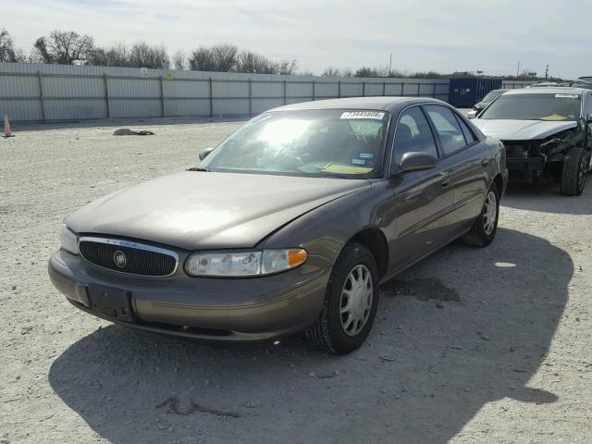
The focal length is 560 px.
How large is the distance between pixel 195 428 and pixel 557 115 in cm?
875

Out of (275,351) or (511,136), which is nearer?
(275,351)

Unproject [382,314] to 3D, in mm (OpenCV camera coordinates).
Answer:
(646, 694, 4168)

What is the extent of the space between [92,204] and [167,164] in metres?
8.59

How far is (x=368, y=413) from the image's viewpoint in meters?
2.90

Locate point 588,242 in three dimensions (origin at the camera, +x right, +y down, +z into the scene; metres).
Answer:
(3.23, 0.23, 6.16)

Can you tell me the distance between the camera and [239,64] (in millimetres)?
73688

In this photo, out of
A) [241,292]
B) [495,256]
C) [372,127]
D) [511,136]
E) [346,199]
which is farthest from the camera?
[511,136]

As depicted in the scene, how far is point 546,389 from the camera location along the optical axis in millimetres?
3129

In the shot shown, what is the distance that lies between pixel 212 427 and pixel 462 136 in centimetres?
384

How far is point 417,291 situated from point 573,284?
1410 millimetres

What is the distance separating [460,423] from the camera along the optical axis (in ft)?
9.24

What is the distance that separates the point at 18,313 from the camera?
4121 mm

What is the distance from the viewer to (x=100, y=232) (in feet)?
10.5

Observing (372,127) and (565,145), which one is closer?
(372,127)

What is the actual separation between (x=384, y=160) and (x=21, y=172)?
30.4 ft

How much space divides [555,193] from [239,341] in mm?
7700

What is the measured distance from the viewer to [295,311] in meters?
3.01

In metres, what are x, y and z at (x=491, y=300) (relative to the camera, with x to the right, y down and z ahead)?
(1.57, 0.63, 4.49)

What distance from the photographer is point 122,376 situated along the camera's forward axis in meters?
3.27

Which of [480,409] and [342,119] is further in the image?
[342,119]

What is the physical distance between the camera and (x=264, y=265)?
2.91 m

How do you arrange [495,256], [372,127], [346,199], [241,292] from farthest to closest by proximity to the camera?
1. [495,256]
2. [372,127]
3. [346,199]
4. [241,292]
